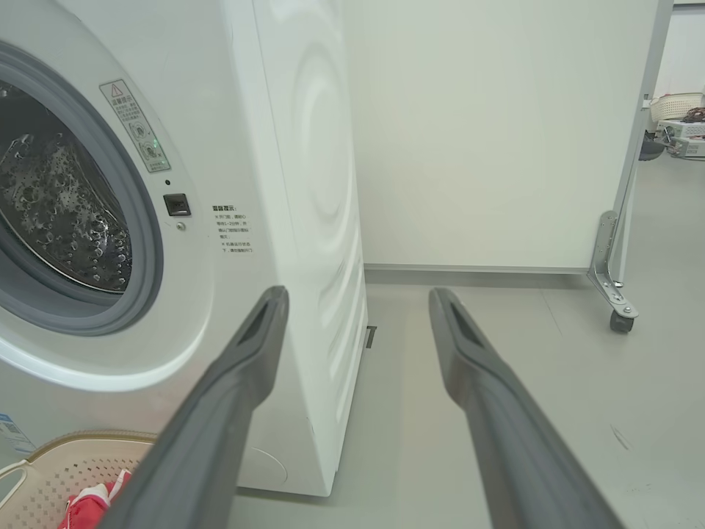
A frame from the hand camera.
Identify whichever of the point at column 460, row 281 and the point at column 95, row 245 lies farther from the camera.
The point at column 460, row 281

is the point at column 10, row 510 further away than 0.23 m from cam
Yes

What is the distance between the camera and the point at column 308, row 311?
About 0.432 m

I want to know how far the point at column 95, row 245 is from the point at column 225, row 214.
About 0.331 m

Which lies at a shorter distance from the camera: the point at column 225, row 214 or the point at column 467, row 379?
The point at column 467, row 379

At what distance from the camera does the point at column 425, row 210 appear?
About 0.976 m

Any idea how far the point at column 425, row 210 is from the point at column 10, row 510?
About 0.981 m

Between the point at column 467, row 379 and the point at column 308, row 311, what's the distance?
About 0.361 m

